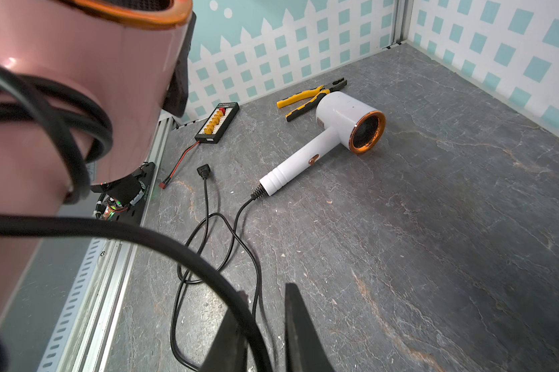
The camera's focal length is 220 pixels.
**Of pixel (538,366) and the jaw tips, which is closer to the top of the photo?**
the jaw tips

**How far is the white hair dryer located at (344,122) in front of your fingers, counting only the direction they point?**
321 mm

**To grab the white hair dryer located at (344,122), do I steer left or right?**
right

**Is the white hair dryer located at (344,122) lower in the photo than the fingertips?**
no

